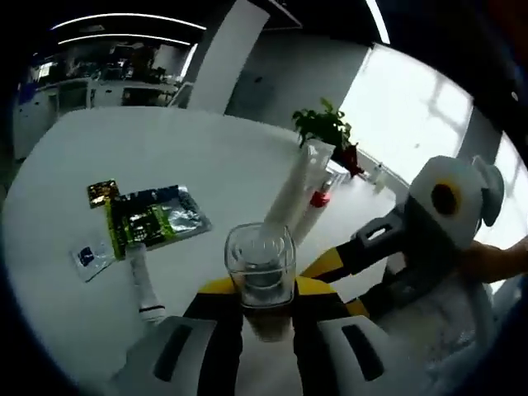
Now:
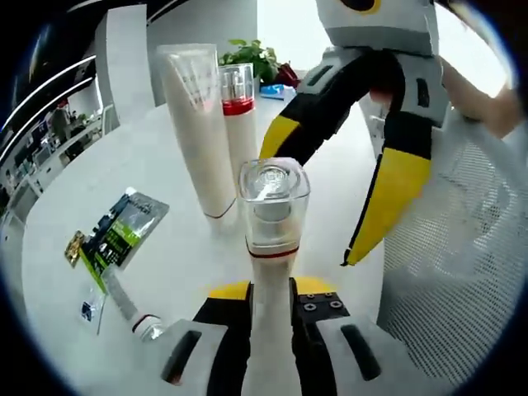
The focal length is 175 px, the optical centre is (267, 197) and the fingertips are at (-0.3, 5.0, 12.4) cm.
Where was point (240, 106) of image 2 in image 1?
[321, 202]
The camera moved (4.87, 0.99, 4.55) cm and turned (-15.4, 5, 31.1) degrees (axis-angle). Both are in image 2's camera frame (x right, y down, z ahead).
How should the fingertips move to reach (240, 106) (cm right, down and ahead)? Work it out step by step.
In image 1: (321, 202)
Lens distortion: too large to triangulate
Depth ≈ 14.1 cm
Right of the camera ≈ -2.4 cm
Down from the camera ≈ -8.2 cm
Offset = (right, down, depth) - fingertips = (-2.4, -8.2, 14.1) - (-0.3, 5.0, 12.4) = (-2.1, -13.2, 1.7) cm
Between the fingers? no
